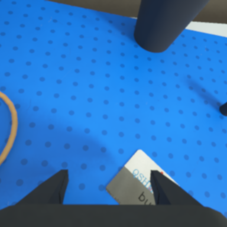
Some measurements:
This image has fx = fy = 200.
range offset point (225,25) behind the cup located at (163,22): 11.3 cm
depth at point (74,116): 21.1 cm
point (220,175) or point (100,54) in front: point (220,175)
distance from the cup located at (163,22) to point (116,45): 6.7 cm
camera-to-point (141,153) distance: 20.9 cm
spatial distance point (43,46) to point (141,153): 16.6 cm
